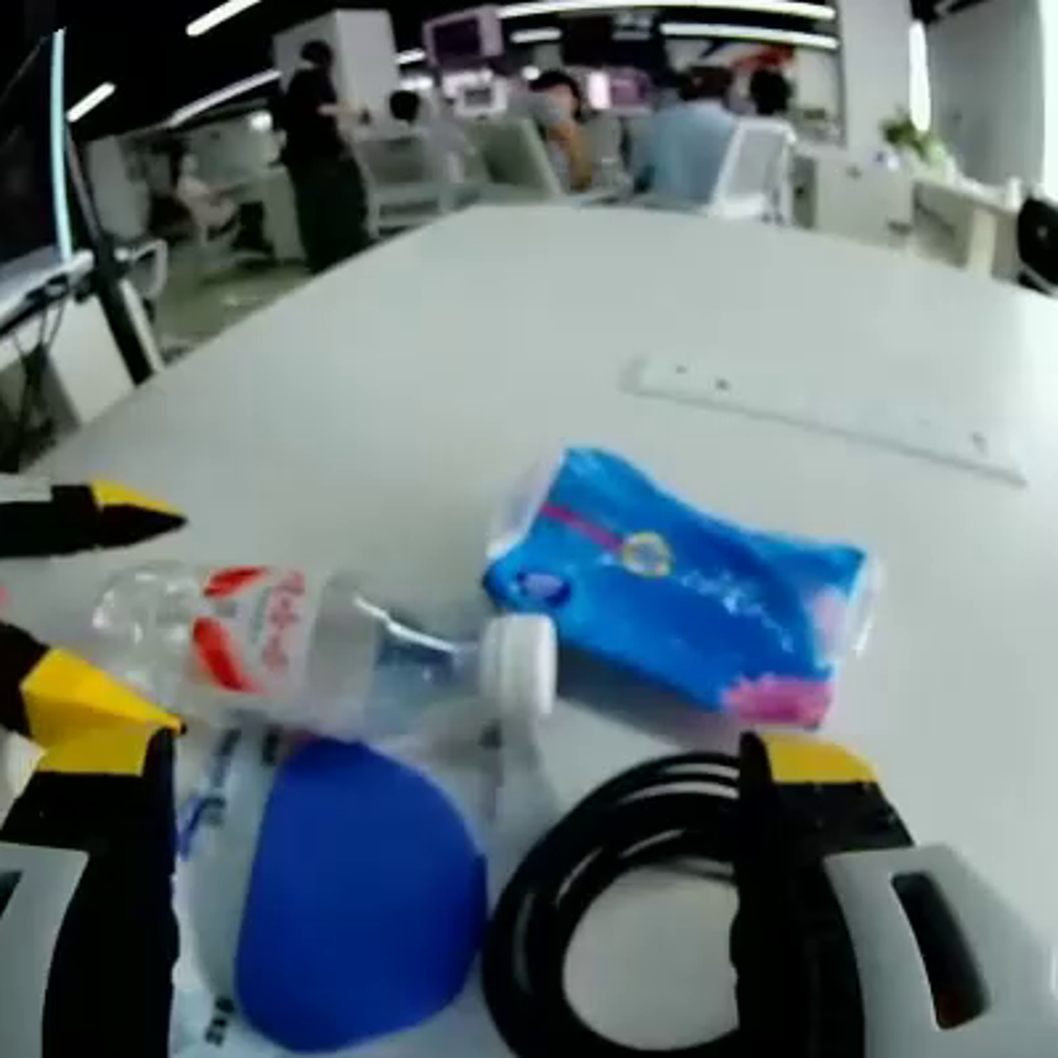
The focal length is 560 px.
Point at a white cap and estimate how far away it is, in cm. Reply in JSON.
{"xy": [518, 645], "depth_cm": 15.5}
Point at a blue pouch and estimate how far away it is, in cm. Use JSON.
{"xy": [735, 613], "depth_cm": 17.2}
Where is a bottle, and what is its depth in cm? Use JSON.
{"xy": [290, 645], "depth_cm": 15.6}
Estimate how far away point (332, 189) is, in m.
2.87
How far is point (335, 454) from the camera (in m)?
0.34
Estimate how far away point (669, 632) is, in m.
0.17
